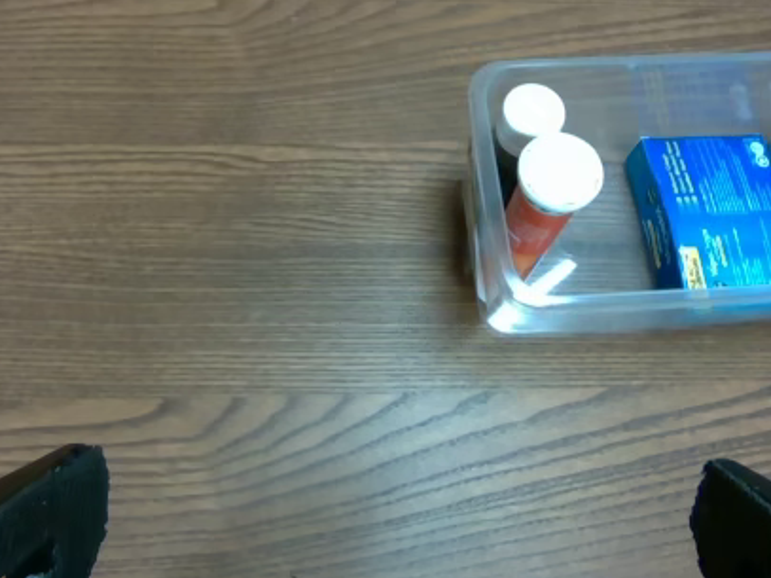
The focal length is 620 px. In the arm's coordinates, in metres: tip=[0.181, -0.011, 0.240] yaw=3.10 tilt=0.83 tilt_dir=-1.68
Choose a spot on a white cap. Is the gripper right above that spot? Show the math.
White cap: pixel (557, 160)
Going straight down, the gripper lands at: (358, 494)
Error right in the picture ≈ 0.073 m
Error up in the picture ≈ 0.126 m
Picture right, in the arm's axes = (cos(yaw), sin(yaw)) = (cos(3.10), sin(3.10)) = (-0.999, 0.042)
Picture up, in the arm's axes = (-sin(yaw), cos(yaw)) = (-0.042, -0.999)
Move = error right * picture right + error up * picture up = 0.073 * (-0.999, 0.042) + 0.126 * (-0.042, -0.999) = (-0.078, -0.123) m
New position = tip + move = (0.181, -0.011) + (-0.078, -0.123) = (0.103, -0.134) m
Distance to move = sqrt((-0.078)^2 + (-0.123)^2) = 0.146 m
Lined up (within 0.02 m)? 0.146 >= 0.02, so no
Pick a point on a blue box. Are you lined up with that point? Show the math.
Blue box: pixel (718, 226)
Going straight down, the gripper lands at: (358, 494)
Error right in the picture ≈ 0.206 m
Error up in the picture ≈ 0.150 m
Picture right, in the arm's axes = (cos(yaw), sin(yaw)) = (cos(3.10), sin(3.10)) = (-0.999, 0.042)
Picture up, in the arm's axes = (-sin(yaw), cos(yaw)) = (-0.042, -0.999)
Move = error right * picture right + error up * picture up = 0.206 * (-0.999, 0.042) + 0.150 * (-0.042, -0.999) = (-0.212, -0.141) m
New position = tip + move = (0.181, -0.011) + (-0.212, -0.141) = (-0.031, -0.152) m
Distance to move = sqrt((-0.212)^2 + (-0.141)^2) = 0.255 m
Lined up (within 0.02 m)? 0.255 >= 0.02, so no
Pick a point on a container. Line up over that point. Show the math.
Container: pixel (730, 93)
Going straight down, the gripper lands at: (358, 494)
Error right in the picture ≈ 0.204 m
Error up in the picture ≈ 0.218 m
Picture right, in the arm's axes = (cos(yaw), sin(yaw)) = (cos(3.10), sin(3.10)) = (-0.999, 0.042)
Picture up, in the arm's axes = (-sin(yaw), cos(yaw)) = (-0.042, -0.999)
Move = error right * picture right + error up * picture up = 0.204 * (-0.999, 0.042) + 0.218 * (-0.042, -0.999) = (-0.213, -0.209) m
New position = tip + move = (0.181, -0.011) + (-0.213, -0.209) = (-0.032, -0.220) m
Distance to move = sqrt((-0.213)^2 + (-0.209)^2) = 0.298 m
Lined up before the move (within 0.02 m)? 0.298 >= 0.02, so no
